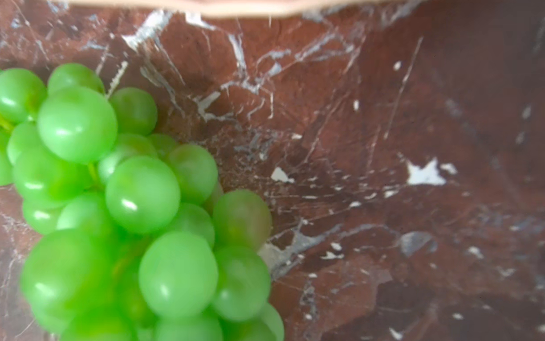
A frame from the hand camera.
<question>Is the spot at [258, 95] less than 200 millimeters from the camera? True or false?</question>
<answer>true</answer>
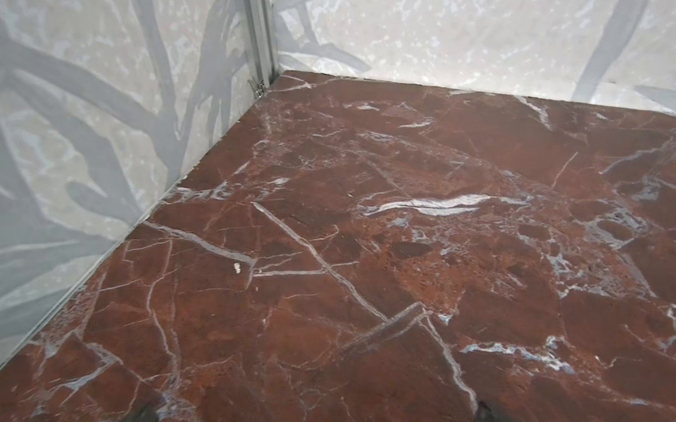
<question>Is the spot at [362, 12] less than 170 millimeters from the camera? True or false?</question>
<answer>false</answer>
